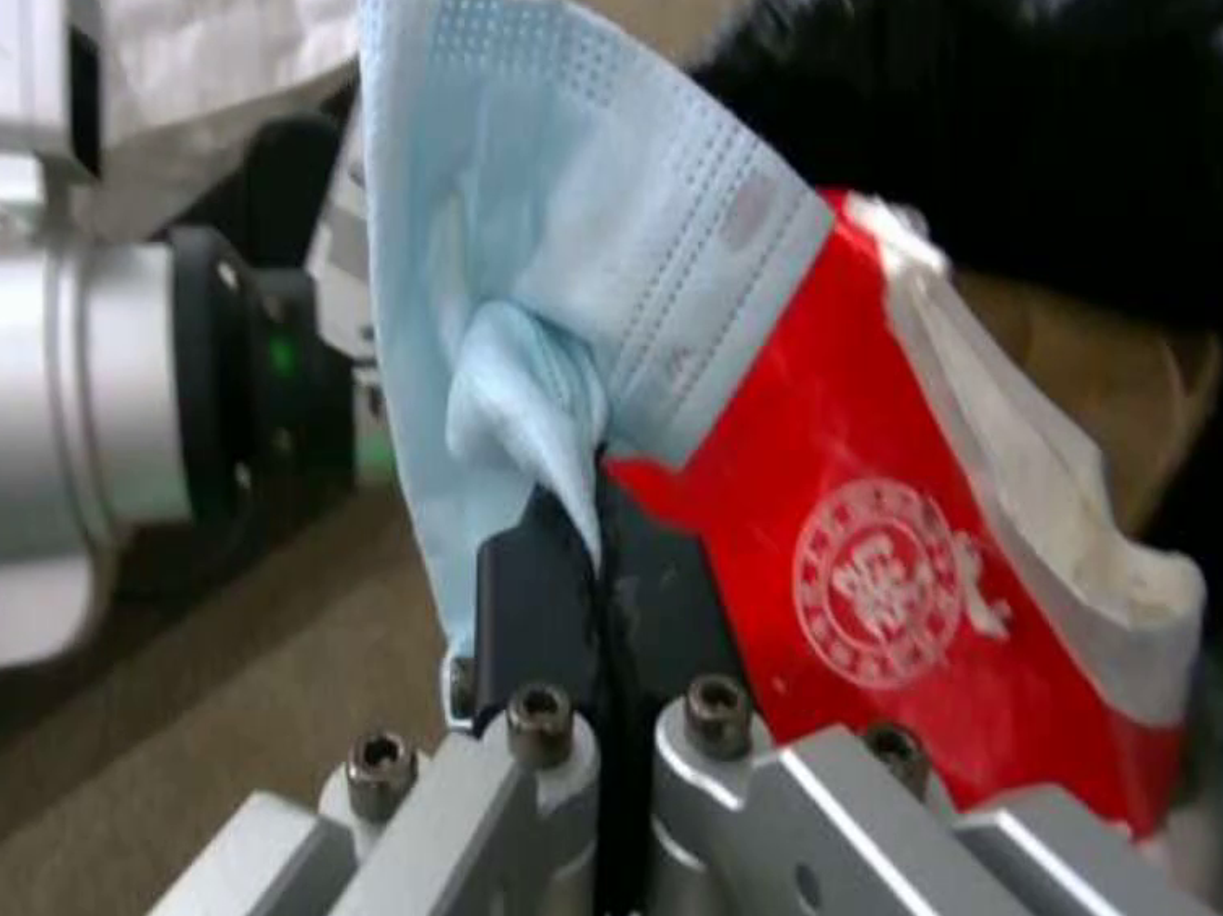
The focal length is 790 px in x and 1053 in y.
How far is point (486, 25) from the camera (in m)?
0.109
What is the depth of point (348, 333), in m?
0.235
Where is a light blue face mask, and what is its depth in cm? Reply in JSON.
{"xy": [593, 249], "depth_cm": 11.8}
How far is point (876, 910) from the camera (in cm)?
6.7
